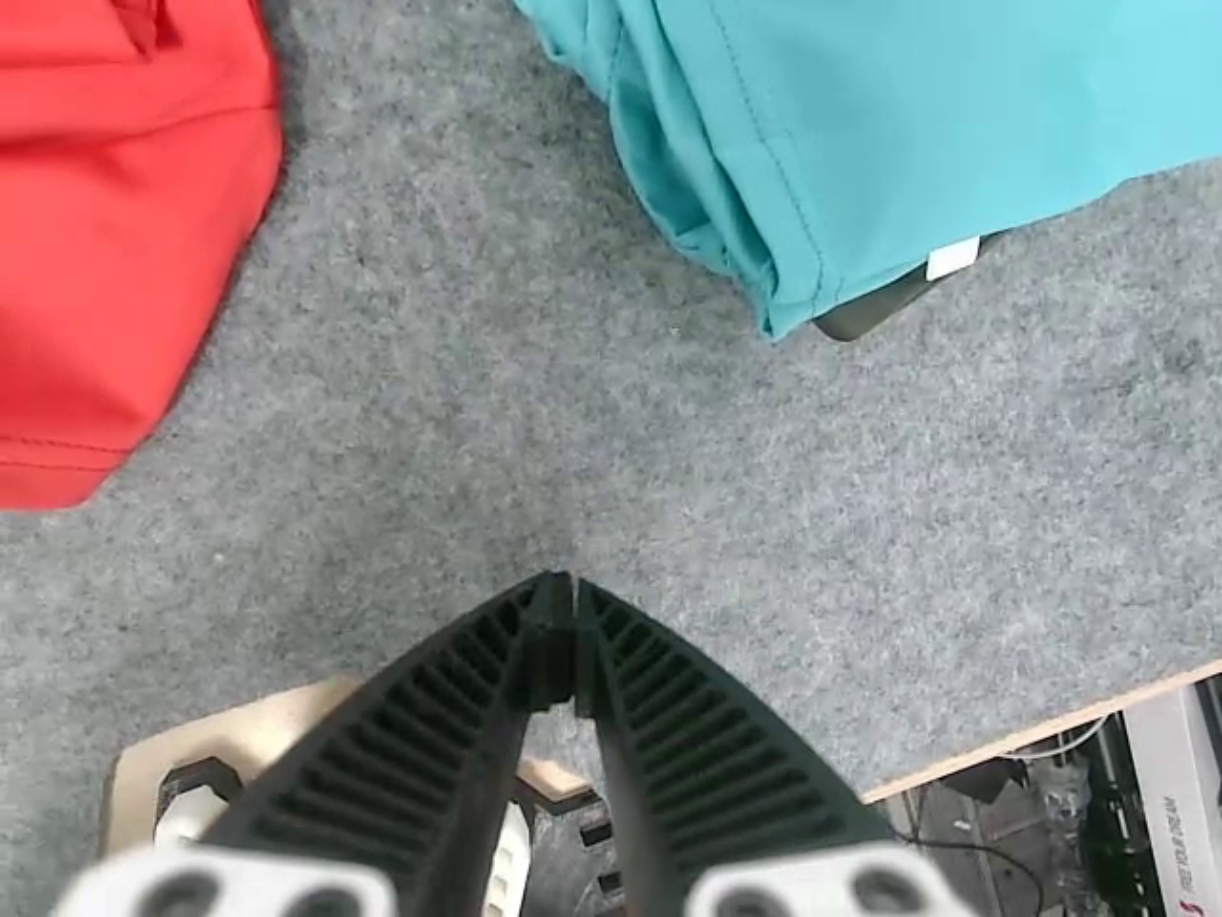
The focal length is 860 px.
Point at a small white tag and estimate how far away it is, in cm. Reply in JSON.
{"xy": [948, 258], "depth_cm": 21.0}
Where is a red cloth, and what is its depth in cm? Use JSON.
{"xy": [138, 104], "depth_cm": 20.3}
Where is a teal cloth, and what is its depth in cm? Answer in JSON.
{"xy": [808, 144], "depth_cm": 19.1}
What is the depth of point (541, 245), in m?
0.23
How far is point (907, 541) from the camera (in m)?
0.26
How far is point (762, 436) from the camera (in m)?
0.25
